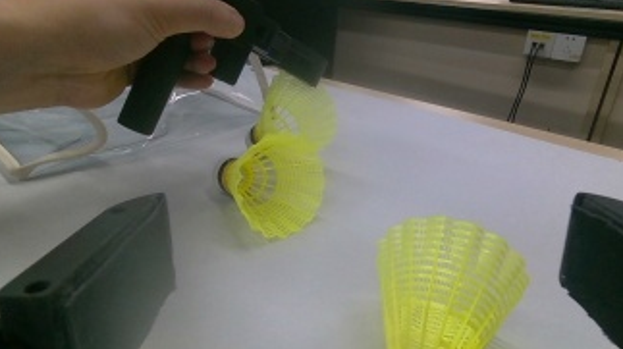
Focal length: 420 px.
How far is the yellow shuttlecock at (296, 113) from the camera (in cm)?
33.9
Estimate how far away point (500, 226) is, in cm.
28.2
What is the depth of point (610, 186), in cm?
34.0
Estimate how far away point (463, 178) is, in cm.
34.4
